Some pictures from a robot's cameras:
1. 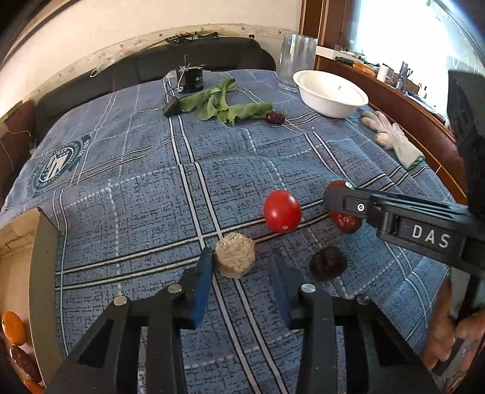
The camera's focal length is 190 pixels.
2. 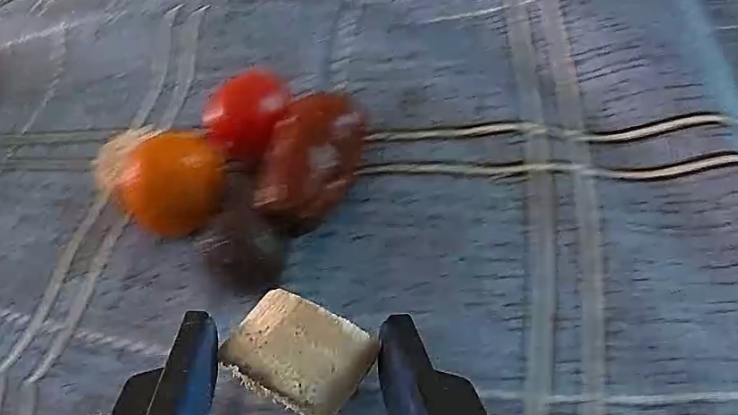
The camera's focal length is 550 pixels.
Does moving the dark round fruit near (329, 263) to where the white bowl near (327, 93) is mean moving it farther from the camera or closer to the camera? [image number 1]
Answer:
farther
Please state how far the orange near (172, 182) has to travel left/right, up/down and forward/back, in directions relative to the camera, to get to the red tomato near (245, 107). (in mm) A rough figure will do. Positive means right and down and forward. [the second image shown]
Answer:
(+21, -24, +14)
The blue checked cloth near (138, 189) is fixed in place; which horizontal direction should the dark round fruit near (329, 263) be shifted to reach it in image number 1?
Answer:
left
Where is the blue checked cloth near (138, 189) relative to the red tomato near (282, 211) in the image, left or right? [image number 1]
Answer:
left
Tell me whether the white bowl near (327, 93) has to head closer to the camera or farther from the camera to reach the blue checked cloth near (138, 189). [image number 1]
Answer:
closer
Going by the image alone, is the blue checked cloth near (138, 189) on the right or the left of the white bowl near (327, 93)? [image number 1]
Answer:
left
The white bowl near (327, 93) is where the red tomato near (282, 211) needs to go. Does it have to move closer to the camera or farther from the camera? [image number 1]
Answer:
farther
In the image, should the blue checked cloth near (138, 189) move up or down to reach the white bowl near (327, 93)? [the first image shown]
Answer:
up
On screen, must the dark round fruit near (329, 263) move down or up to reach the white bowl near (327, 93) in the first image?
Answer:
up
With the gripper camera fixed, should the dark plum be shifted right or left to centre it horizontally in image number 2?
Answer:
right
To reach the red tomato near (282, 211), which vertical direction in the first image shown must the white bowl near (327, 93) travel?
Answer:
down
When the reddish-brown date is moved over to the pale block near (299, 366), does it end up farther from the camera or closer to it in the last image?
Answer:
closer
